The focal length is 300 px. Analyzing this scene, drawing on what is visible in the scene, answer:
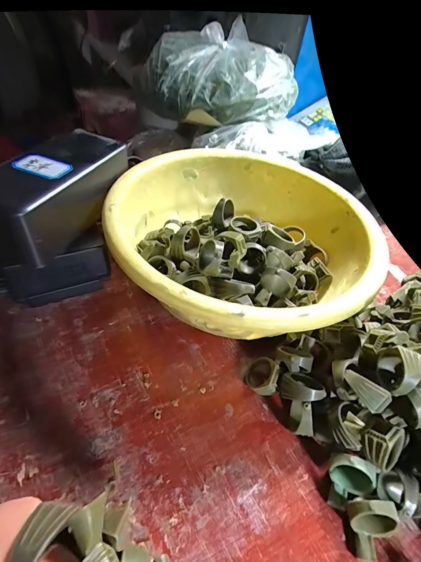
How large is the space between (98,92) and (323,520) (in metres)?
0.91

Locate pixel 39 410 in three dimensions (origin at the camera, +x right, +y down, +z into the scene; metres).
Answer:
(-0.112, 0.084, 0.194)

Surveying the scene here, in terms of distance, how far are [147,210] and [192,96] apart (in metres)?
0.17

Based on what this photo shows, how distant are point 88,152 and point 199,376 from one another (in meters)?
0.20

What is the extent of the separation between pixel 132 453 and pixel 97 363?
0.07 meters

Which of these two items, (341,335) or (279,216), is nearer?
(341,335)

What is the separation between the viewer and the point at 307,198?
12.70 inches

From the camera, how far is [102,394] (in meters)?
0.21

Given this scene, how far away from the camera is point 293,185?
33.1cm

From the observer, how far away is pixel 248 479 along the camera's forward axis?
0.18 metres

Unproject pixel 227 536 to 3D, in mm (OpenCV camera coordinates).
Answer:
(9, 140, 163)

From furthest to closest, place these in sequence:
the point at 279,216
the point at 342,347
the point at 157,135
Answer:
1. the point at 157,135
2. the point at 279,216
3. the point at 342,347

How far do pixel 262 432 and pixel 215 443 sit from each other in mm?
34

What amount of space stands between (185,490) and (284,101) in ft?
1.33

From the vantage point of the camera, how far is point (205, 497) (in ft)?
0.57

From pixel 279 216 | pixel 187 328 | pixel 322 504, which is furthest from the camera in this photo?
pixel 279 216

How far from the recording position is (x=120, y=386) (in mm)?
212

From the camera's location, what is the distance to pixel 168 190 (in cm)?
31.8

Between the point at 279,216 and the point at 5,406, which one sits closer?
the point at 5,406

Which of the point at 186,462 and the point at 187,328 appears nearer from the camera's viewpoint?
the point at 186,462

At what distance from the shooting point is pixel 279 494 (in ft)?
0.59

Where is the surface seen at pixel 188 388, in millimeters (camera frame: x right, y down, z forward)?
(-16, 78, 217)

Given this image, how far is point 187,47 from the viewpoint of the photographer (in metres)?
0.38
